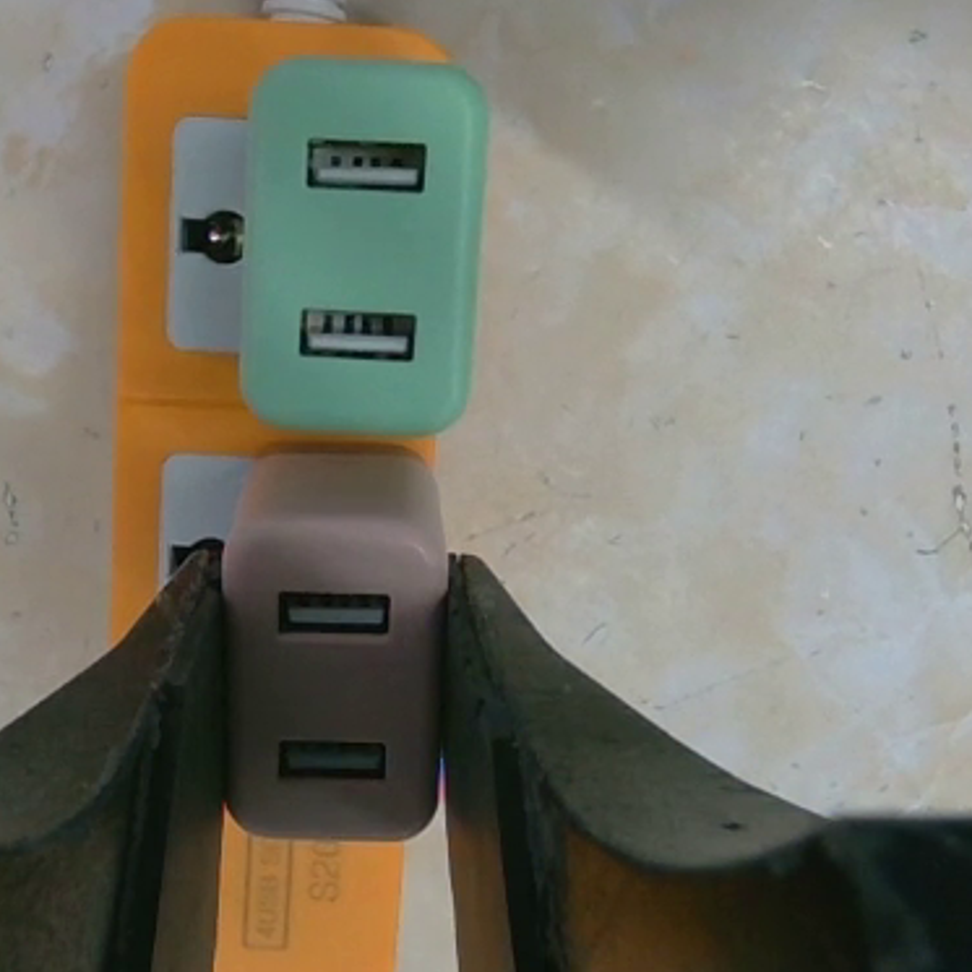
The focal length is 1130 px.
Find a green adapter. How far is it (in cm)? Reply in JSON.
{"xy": [371, 128], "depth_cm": 11.7}
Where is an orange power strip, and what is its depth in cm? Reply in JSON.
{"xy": [308, 895], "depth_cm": 18.3}
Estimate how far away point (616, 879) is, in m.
0.047
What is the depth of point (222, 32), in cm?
15.9
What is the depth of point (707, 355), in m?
0.198
